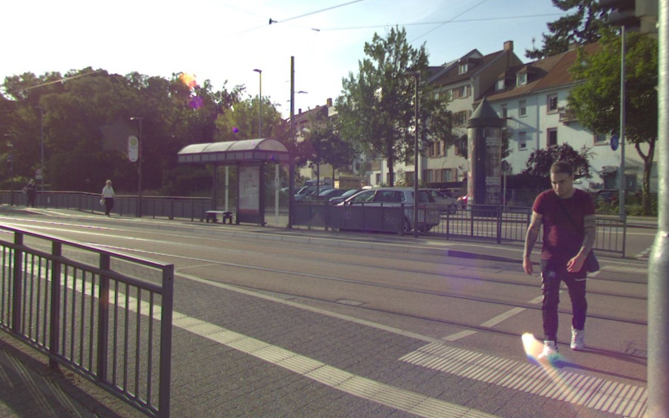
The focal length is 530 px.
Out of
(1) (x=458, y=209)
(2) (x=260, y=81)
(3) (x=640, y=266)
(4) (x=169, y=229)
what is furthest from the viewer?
(2) (x=260, y=81)

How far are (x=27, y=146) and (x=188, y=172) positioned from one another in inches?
758

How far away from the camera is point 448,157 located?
58916 millimetres

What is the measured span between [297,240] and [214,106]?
43907 millimetres

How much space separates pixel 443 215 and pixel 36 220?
1849 cm

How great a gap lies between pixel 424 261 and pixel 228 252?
4489 mm

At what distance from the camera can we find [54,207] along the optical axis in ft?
97.8

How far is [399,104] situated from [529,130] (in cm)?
1223

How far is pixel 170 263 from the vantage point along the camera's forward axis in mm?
10212

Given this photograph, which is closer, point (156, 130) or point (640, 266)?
point (640, 266)

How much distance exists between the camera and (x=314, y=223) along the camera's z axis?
57.9 feet

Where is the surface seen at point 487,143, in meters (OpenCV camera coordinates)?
(6.87, -2.88, 24.04)

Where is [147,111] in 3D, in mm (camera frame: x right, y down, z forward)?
(-15565, -7930, 43090)

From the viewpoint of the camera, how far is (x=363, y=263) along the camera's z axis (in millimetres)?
10576

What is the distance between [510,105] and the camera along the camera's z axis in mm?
50930

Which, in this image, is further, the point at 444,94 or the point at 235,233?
the point at 444,94

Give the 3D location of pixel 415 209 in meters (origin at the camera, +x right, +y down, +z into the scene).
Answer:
(2.28, -0.01, 15.19)

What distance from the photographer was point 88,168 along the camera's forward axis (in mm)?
47590

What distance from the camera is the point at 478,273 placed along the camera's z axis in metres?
9.44

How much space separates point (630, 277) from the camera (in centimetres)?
910

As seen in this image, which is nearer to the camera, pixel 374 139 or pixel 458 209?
pixel 458 209

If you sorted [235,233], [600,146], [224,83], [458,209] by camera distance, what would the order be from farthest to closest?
[224,83], [600,146], [235,233], [458,209]

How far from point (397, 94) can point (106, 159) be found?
2638cm
